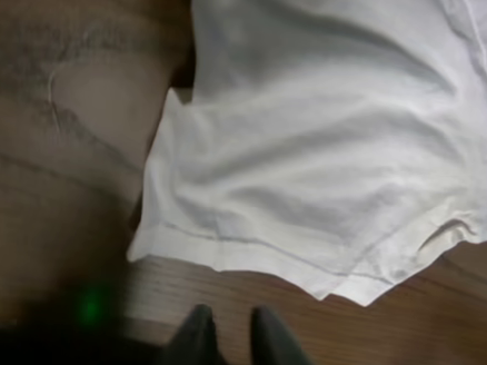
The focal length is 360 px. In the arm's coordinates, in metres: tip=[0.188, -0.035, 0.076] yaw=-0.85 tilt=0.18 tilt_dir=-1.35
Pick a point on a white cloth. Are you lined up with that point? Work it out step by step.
White cloth: at (371, 142)
Spot straight below the gripper: (201, 168)
Offset right in the picture ≈ 0.082 m
Offset up in the picture ≈ 0.010 m
Picture right, in the arm's axes = (cos(yaw), sin(yaw)) = (cos(-0.85), sin(-0.85)) = (0.660, -0.751)
Picture up, in the arm's axes = (-sin(yaw), cos(yaw)) = (0.751, 0.660)
Move = offset right × picture right + offset up × picture up = 0.082 × (0.660, -0.751) + 0.010 × (0.751, 0.660) = (0.062, -0.055) m
Target = tip + move = (0.188, -0.035) + (0.062, -0.055) = (0.250, -0.090) m
Length of the move = √(0.062² + (-0.055)²) = 0.083 m
Lined up (within 0.02 m)? 0.083 ≥ 0.02, so no
